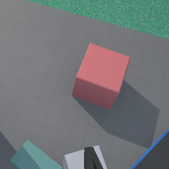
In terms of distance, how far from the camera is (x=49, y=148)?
0.256m

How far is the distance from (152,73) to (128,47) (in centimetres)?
3.9

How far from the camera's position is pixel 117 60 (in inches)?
10.26

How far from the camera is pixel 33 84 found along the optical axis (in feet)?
0.925

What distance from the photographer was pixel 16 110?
26.7cm

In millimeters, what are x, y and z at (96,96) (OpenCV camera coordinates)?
(11, 11, 265)

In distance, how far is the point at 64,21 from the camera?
1.057ft

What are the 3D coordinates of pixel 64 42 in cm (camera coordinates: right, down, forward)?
(-2.2, -4.5, 30.9)

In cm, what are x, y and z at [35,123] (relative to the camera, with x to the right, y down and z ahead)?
(-4.5, 3.6, 26.5)

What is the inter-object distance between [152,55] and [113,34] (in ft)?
0.162

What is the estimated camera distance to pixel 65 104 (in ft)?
0.910

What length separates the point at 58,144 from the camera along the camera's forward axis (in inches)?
10.19

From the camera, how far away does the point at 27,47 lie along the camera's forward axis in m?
0.300

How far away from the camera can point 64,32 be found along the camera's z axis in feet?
1.035
